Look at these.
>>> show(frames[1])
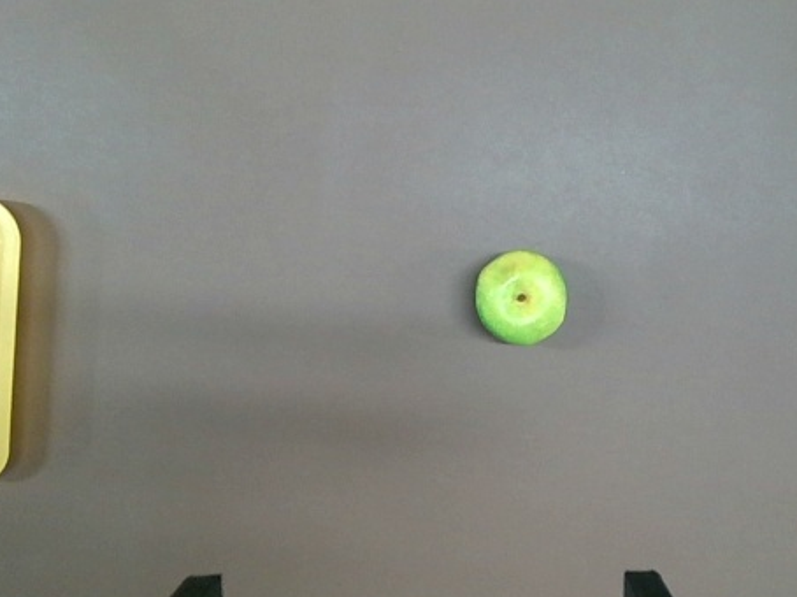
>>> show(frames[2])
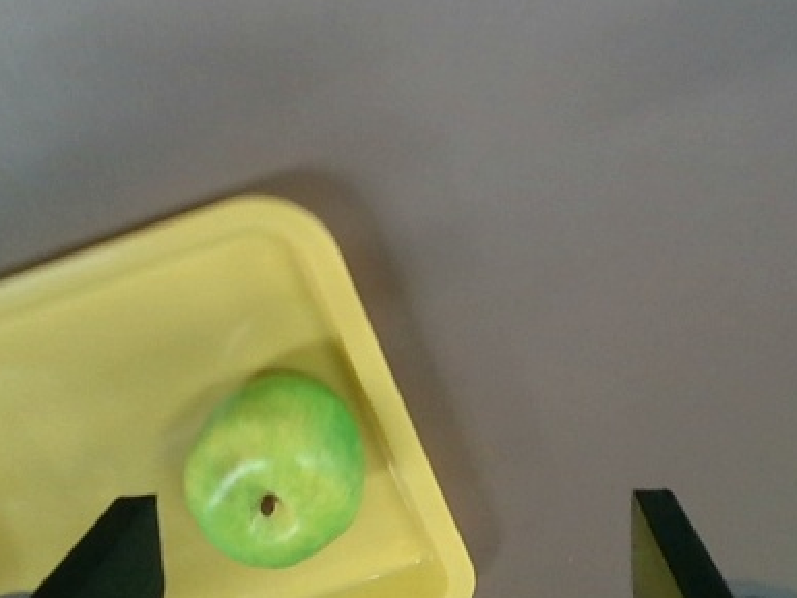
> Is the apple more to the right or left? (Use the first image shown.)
right
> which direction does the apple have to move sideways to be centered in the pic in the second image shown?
right
